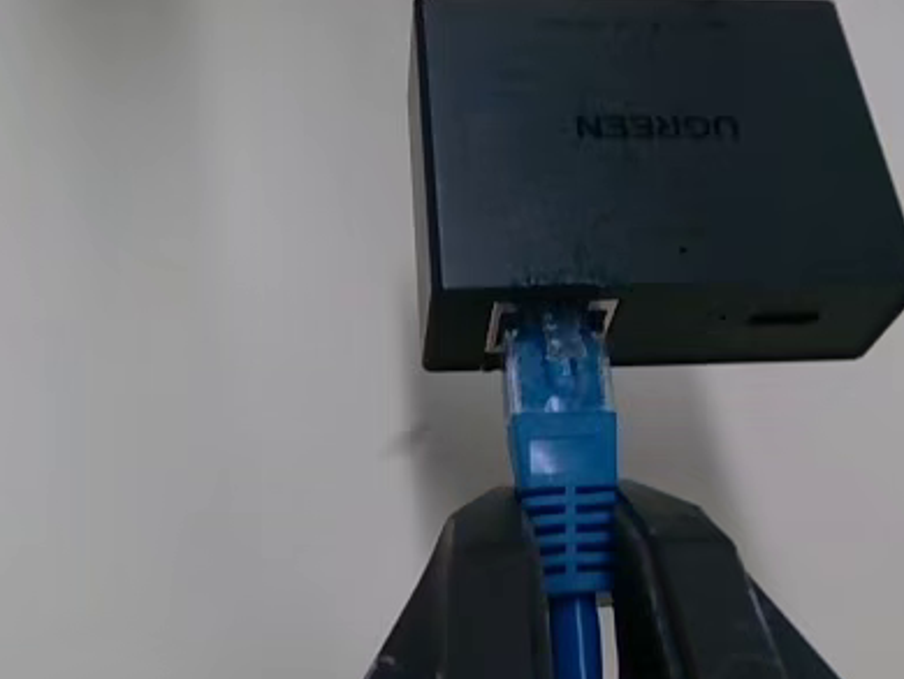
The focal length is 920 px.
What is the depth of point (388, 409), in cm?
15.5
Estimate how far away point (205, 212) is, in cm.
16.6
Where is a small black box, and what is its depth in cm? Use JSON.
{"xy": [673, 158], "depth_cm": 10.5}
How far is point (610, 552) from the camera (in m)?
0.09
